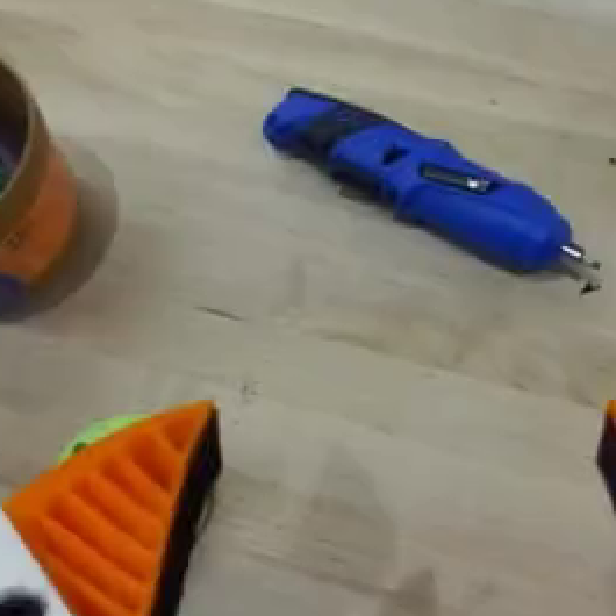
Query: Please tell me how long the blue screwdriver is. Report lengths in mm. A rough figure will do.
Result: 219 mm or so.
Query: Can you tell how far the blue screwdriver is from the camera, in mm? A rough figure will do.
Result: 486 mm from the camera.
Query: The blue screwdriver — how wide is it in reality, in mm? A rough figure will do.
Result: That'd be about 45 mm.
